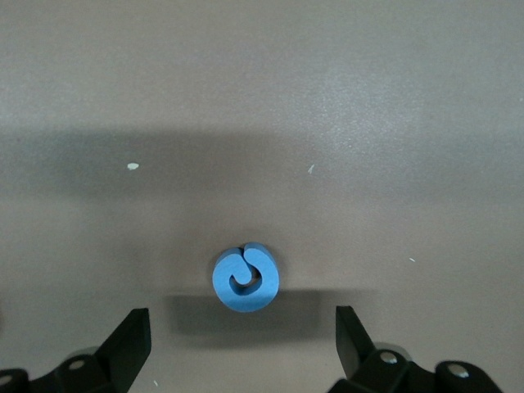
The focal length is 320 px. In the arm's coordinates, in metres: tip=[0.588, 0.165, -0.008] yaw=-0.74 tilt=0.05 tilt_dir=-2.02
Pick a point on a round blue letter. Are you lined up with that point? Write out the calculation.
Round blue letter: at (246, 277)
Spot straight below the gripper: (243, 313)
Error right in the picture ~ 0.003 m
Error up in the picture ~ 0.025 m
Picture right, in the arm's axes = (cos(yaw), sin(yaw)) = (cos(-0.74), sin(-0.74)) = (0.738, -0.674)
Picture up, in the arm's axes = (-sin(yaw), cos(yaw)) = (0.674, 0.738)
Move = error right * picture right + error up * picture up = 0.003 * (0.738, -0.674) + 0.025 * (0.674, 0.738) = (0.019, 0.016) m
Goal = tip + move = (0.588, 0.165) + (0.019, 0.016) = (0.607, 0.181) m
Length of the move = sqrt(0.019**2 + 0.016**2) = 0.025 m
Lined up (within 0.02 m)? 0.025 >= 0.02, so no
